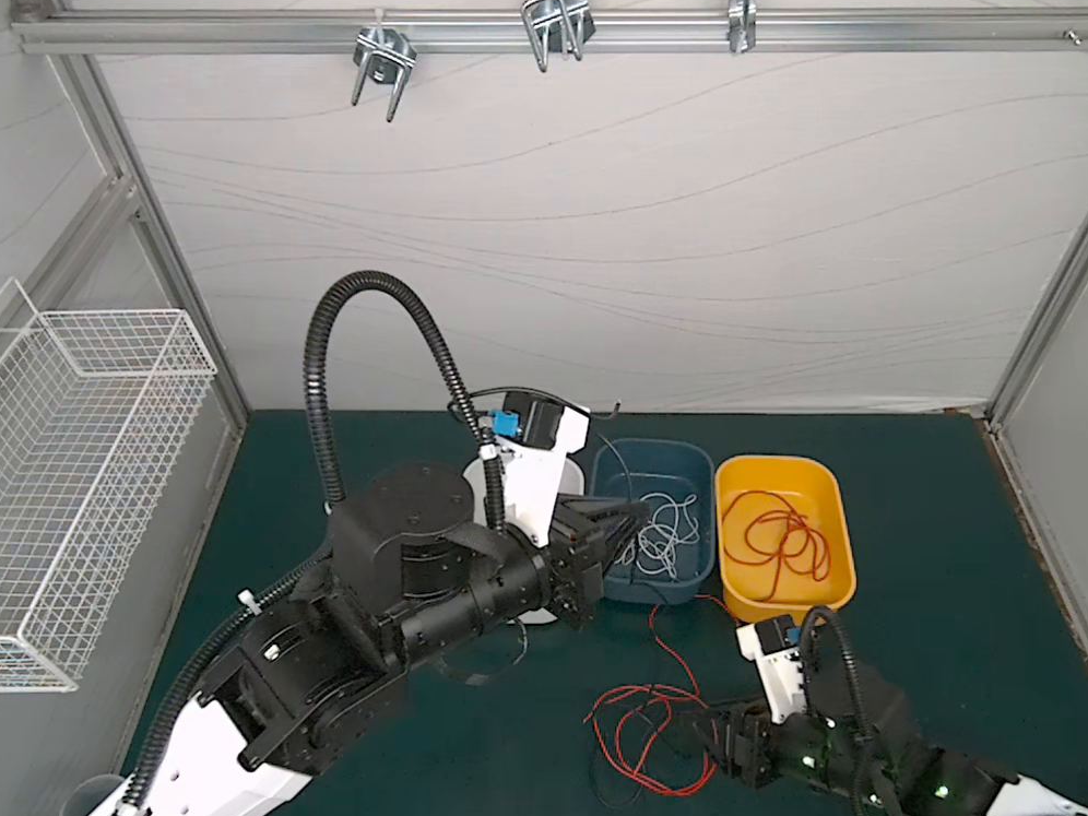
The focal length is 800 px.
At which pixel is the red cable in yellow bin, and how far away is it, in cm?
(759, 525), 109.8 cm
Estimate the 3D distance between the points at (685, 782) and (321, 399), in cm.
63.6
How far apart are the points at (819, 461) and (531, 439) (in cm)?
71.7
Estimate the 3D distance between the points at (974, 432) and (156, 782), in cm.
119.1
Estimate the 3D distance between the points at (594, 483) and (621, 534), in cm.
50.1
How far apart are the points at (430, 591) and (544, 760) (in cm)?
52.1
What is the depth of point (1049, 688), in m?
0.96
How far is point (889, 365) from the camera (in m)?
1.20
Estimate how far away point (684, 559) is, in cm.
106.3
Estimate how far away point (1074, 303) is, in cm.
108.8
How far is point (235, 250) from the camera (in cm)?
104.5
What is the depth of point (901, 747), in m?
0.61
